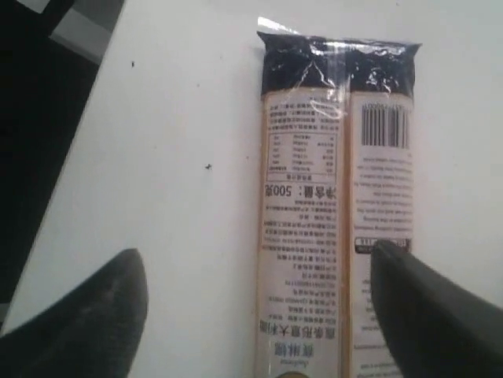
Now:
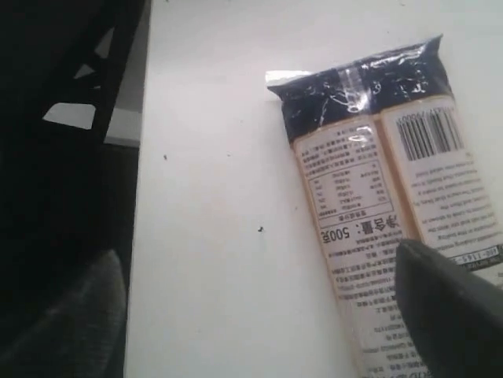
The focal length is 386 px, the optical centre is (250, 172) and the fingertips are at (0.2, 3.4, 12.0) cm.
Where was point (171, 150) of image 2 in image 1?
[140, 59]
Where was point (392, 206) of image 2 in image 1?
[335, 180]
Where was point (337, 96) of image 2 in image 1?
[319, 64]
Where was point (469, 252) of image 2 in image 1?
[383, 238]
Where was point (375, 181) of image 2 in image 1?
[328, 153]
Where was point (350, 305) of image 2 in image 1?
[271, 256]
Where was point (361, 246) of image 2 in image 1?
[297, 206]
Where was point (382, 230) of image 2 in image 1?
[320, 198]
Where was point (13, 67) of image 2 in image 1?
out of view
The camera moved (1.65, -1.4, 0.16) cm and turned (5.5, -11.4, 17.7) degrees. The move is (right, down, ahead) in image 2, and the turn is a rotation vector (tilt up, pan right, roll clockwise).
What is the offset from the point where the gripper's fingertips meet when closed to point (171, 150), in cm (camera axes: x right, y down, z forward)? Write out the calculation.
Same point in image 1: (140, 59)
Lens distortion: small
Corrected for the turn = (140, 59) rotated by (-5.5, 11.4, -17.7) degrees = (198, 126)
Parallax in x = 198 - 171 = 27 px
Pixels from centre = 198 - 250 = -52 px
Depth = (focal length * move right - pixels from centre * move ahead) / parallax = (386 * 1.65 - (-52) * 0.16) / 27 = (636.9 - (-8.32)) / 27 = 645.22 / 27 = 23.9 cm
Right of the camera = (x - centre x) * depth / focal length = (171 - 250) * 23.9 / 386 = -4.9 cm
Down from the camera = (y - centre y) * depth / focal length = (150 - 172) * 23.9 / 386 = -1.4 cm
From the fingertips = (right, down, depth) - fingertips = (-4.9, -1.4, 23.9) - (0.2, 3.4, 12.0) = (-5.1, -4.8, 11.9) cm
Between the fingers? no
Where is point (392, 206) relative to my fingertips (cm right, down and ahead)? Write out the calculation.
Same point in image 1: (335, 180)
Lens distortion: small
Corrected for the turn = (335, 180) rotated by (-5.5, 11.4, -17.7) degrees = (424, 178)
Parallax in x = 424 - 392 = 32 px
Pixels from centre = 424 - 250 = 174 px
Depth = (focal length * move right - pixels from centre * move ahead) / parallax = (386 * 1.65 - 174 * 0.16) / 32 = (636.9 - 27.84) / 32 = 609.06 / 32 = 19.0 cm
Right of the camera = (x - centre x) * depth / focal length = (392 - 250) * 19.0 / 386 = 7.0 cm
Down from the camera = (y - centre y) * depth / focal length = (206 - 172) * 19.0 / 386 = 1.7 cm
From the fingertips = (right, down, depth) - fingertips = (7.0, 1.7, 19.0) - (0.2, 3.4, 12.0) = (6.8, -1.7, 7.0) cm
Between the fingers? no
